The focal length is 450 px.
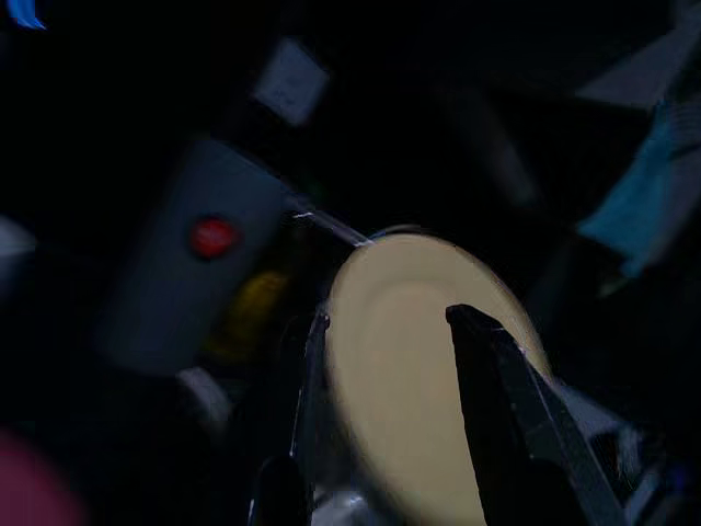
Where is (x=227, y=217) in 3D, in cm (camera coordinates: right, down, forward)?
(-12.0, -4.2, 42.7)

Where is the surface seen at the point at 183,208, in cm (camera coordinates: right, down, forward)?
(-15.3, -4.8, 40.5)

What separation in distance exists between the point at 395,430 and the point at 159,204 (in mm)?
296

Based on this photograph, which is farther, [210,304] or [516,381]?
[210,304]

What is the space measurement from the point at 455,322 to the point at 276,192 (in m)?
0.360

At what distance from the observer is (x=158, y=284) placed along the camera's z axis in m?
0.417

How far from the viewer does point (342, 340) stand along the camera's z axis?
23.2 cm

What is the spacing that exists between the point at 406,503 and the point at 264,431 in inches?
6.83

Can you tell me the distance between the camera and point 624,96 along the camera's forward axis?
489 millimetres

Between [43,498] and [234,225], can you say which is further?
[234,225]

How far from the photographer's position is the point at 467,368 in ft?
0.316

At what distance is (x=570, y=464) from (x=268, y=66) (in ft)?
1.827

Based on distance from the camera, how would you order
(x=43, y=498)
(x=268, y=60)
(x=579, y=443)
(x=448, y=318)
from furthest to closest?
(x=268, y=60) > (x=43, y=498) > (x=448, y=318) > (x=579, y=443)

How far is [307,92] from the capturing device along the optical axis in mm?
588

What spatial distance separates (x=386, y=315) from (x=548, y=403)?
0.638 feet

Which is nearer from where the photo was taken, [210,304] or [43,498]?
[43,498]

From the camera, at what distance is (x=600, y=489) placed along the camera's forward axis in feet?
0.205

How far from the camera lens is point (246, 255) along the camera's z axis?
0.460 meters

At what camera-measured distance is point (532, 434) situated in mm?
69

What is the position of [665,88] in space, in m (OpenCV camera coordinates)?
(0.329, -0.183, 0.472)

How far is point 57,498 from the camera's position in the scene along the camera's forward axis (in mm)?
286

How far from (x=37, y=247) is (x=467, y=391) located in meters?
0.502

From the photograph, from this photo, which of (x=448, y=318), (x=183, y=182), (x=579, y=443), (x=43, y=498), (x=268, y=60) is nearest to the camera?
(x=579, y=443)
